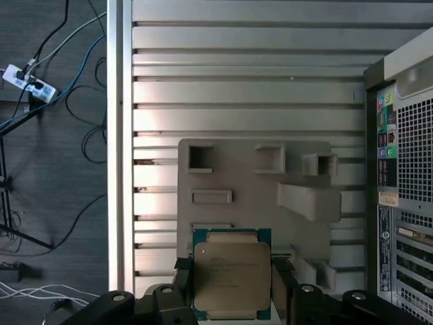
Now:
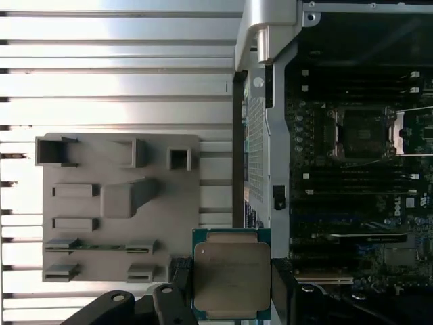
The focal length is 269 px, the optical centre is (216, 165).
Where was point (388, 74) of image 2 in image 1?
out of view
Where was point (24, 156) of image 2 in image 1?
[153, 162]
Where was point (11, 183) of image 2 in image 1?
[139, 189]
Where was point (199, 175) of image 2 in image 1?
[330, 181]
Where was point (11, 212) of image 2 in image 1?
[139, 218]
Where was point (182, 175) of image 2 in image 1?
[314, 181]
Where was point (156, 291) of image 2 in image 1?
on the gripper
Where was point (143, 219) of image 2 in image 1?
[276, 224]
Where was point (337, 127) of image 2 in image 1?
out of view
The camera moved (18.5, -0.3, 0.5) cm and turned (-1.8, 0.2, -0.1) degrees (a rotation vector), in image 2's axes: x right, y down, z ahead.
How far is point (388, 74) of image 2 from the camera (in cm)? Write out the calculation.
In image 1: out of view, so can't triangulate
Depth by eye ≈ 36.6 cm
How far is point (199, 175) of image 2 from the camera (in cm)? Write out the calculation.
In image 1: (330, 181)
Lens distortion: small
With the camera's turn undone = (330, 181) rotated by (1.8, -0.2, 0.1) degrees = (329, 173)
Disparity in x = 329 - 199 = 130 px
Pixels from centre = 329 - 216 = 113 px
Depth = (focal length * move right - pixels from centre * move ahead) / disparity = (269 * 18.5 - 113 * 0.5) / 130 = (4976.5 - 56.5) / 130 = 4920 / 130 = 37.8 cm
